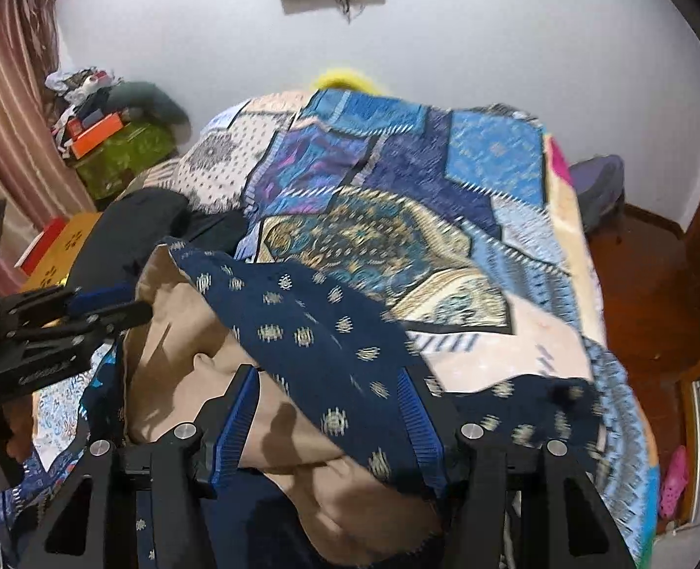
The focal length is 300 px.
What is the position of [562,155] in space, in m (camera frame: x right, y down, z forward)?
(0.453, -0.274, 0.482)

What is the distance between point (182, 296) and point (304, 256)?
10.8 centimetres

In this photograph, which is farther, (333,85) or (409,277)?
(333,85)

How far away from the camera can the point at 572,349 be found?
188 mm

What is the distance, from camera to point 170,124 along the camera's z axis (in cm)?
127.5

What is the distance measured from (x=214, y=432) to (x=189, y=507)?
28 mm

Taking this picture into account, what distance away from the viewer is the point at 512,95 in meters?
0.95

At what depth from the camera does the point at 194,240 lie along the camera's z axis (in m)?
0.38

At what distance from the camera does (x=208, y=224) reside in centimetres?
39.0

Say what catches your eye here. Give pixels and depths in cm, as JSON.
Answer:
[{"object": "green box", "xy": [123, 155], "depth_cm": 106.1}]

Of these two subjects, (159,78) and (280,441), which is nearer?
(280,441)

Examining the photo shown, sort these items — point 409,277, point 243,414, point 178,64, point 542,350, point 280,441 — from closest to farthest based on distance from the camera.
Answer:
point 243,414 < point 280,441 < point 542,350 < point 409,277 < point 178,64

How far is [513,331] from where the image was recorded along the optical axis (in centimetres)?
18.2

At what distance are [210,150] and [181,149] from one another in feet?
4.30

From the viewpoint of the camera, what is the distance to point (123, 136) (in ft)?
3.37

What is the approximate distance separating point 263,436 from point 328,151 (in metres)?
0.38

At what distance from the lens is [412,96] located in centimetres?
108.2

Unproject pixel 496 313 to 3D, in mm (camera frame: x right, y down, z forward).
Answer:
(102, 19, 194)
